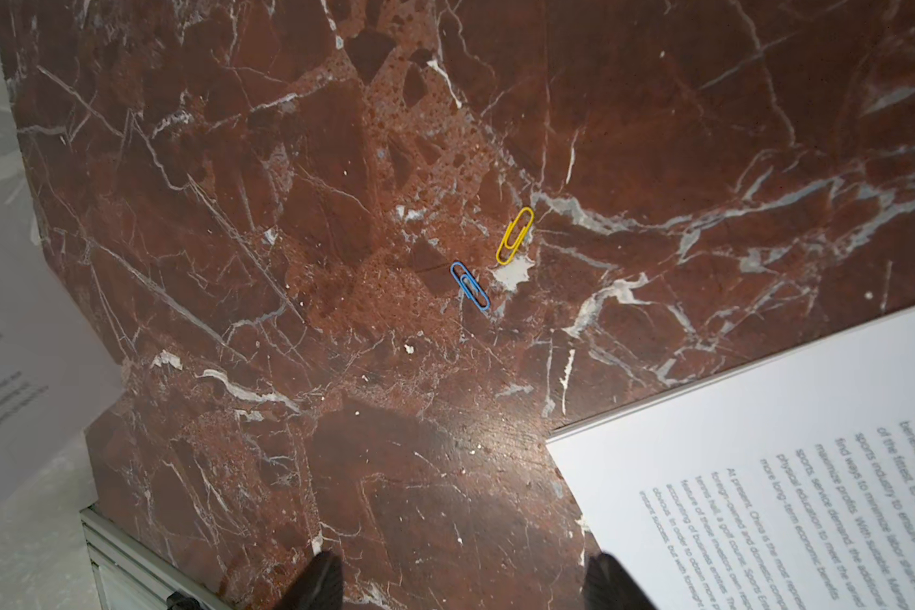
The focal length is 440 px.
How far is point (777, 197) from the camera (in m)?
0.158
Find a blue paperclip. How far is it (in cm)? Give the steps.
Pixel: (459, 270)
Endpoints: (452, 263), (488, 311)
Apparent span = √((488 − 452)² + (311 − 263)²) = 60 px
Actual span ≈ 3.0 cm
Distance from the camera = focal length × actual span ÷ apparent span = 440 × 3.0 ÷ 60 = 22.0 cm
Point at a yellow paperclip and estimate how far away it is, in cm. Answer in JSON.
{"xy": [524, 211], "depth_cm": 20.5}
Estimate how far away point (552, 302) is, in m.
0.207
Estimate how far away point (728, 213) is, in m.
0.166
